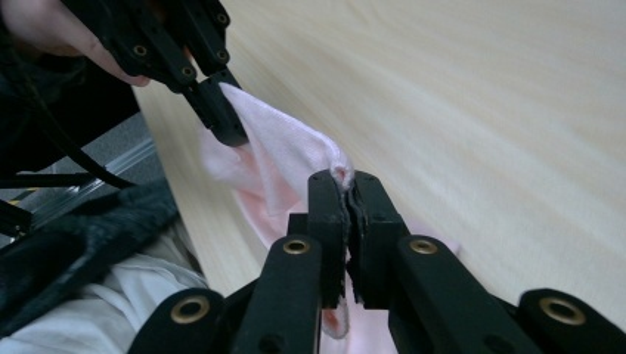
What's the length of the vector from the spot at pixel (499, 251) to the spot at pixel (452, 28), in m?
I'd say 0.203 m.
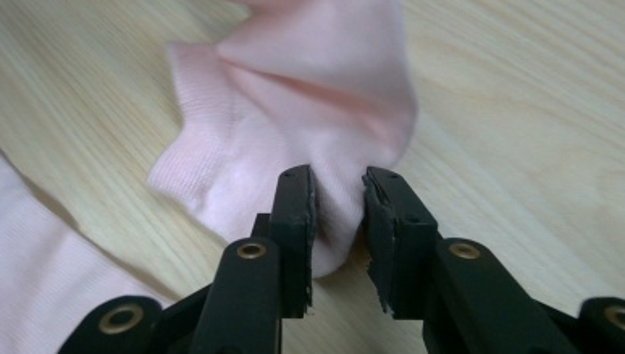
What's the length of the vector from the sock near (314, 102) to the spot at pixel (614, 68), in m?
I'd say 0.120 m.
